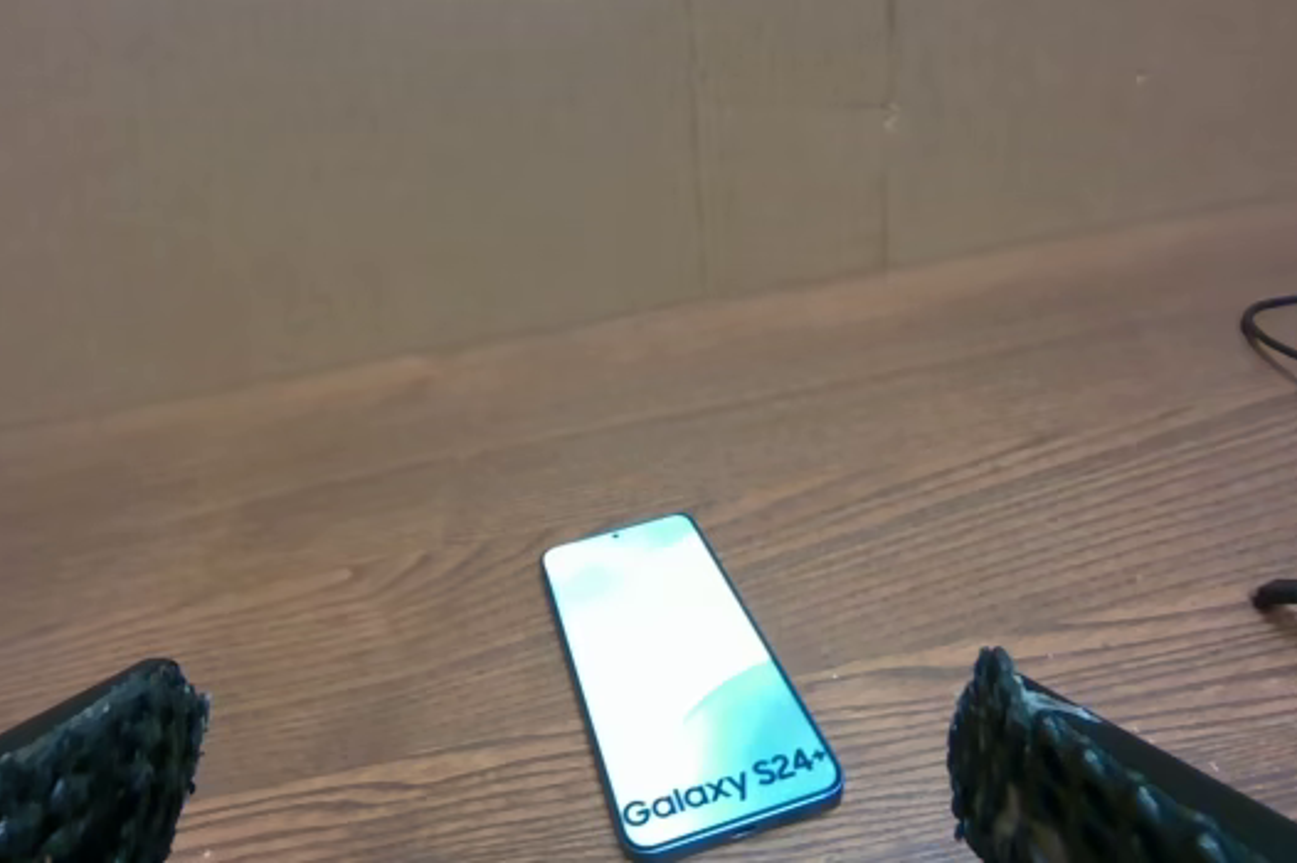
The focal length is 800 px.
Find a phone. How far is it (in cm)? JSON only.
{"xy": [713, 750], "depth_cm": 27.5}
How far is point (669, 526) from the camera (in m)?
0.38
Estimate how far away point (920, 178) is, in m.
0.62
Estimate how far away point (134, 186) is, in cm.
55.2
